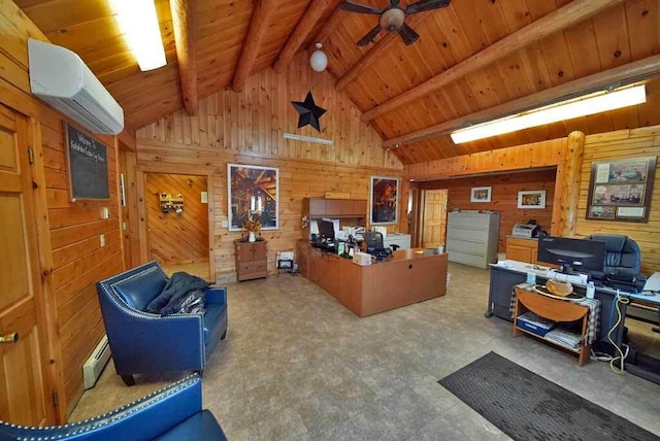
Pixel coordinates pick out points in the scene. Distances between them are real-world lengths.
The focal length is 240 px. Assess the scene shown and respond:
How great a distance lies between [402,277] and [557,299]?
160 cm

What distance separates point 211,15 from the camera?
87.8 inches

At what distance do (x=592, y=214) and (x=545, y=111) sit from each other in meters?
1.85

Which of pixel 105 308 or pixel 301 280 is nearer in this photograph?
pixel 105 308

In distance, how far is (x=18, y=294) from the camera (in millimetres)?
1279

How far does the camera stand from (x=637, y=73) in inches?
103

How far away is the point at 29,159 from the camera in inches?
54.7

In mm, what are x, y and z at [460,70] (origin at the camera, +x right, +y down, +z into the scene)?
(1966, -2262, 3590)

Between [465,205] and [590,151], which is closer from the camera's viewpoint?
[590,151]

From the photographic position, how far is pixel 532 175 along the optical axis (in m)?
5.40

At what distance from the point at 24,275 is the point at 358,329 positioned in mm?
2762

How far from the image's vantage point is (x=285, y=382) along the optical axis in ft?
6.66

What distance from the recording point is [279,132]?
499 cm

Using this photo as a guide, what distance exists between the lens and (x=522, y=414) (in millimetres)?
1725

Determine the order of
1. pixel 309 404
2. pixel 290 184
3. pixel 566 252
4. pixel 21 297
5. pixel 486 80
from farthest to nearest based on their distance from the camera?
1. pixel 290 184
2. pixel 486 80
3. pixel 566 252
4. pixel 309 404
5. pixel 21 297

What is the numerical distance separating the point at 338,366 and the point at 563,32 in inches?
177

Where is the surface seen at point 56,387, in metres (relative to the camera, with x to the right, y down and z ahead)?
(-1.77, 1.08, 1.54)

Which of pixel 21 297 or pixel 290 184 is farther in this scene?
pixel 290 184

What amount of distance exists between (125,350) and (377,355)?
2.18 metres

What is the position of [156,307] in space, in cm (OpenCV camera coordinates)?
(-152, 76, 208)

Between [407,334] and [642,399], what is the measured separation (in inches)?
70.9

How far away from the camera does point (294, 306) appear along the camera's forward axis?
3518 millimetres

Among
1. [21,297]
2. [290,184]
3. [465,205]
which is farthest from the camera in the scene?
[465,205]
